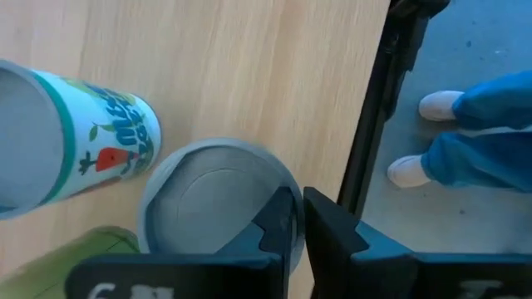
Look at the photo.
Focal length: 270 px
Using clock directions with 12 straight ahead, is the white printed can at column 100, row 141 nearer 3 o'clock or 9 o'clock for someone in front of the camera facing it? Answer: 3 o'clock
If the white printed can at column 100, row 141 and the grey-topped can at column 212, row 196 were packed into a tray keeping their left-to-right order from the photo, which end would the grey-topped can at column 212, row 196 go in, right or left? Answer: right
